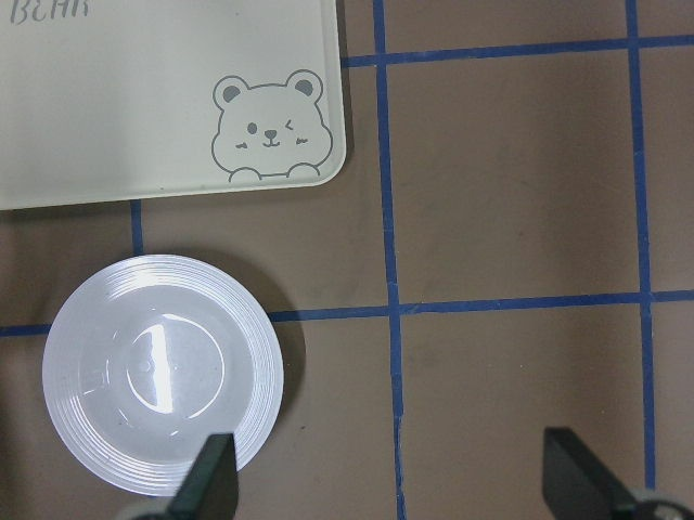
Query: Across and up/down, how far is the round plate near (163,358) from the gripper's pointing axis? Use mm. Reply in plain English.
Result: The gripper should go 191 mm left and 72 mm down.
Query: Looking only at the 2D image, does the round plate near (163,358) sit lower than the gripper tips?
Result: No.
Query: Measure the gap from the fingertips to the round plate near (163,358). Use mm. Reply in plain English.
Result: It measures 377 mm.
